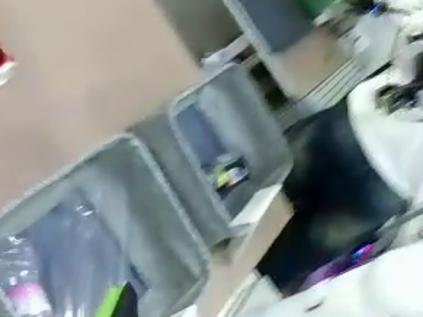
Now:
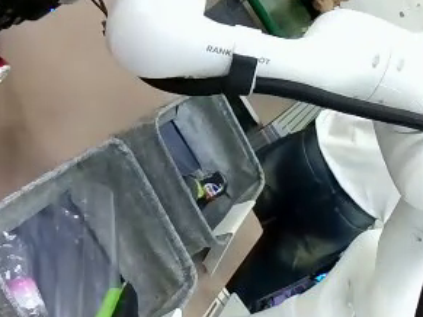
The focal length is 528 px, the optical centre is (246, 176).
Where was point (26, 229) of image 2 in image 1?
[35, 230]
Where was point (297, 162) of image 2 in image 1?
[328, 139]
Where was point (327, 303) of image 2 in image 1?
[353, 290]
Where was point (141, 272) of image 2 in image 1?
[156, 268]
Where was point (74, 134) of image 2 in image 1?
[88, 126]
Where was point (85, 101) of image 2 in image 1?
[99, 90]
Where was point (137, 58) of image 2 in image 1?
moved
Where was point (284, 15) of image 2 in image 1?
out of view
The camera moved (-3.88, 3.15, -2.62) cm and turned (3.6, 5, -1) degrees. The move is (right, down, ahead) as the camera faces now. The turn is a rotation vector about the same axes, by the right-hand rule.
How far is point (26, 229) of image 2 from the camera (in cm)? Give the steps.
Same point in image 1: (35, 230)
Lens distortion: too large to triangulate
Depth by eye ≈ 58.1 cm
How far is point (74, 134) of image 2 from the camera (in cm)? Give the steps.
Same point in image 1: (88, 126)
Lens distortion: too large to triangulate
Depth by eye ≈ 74.7 cm
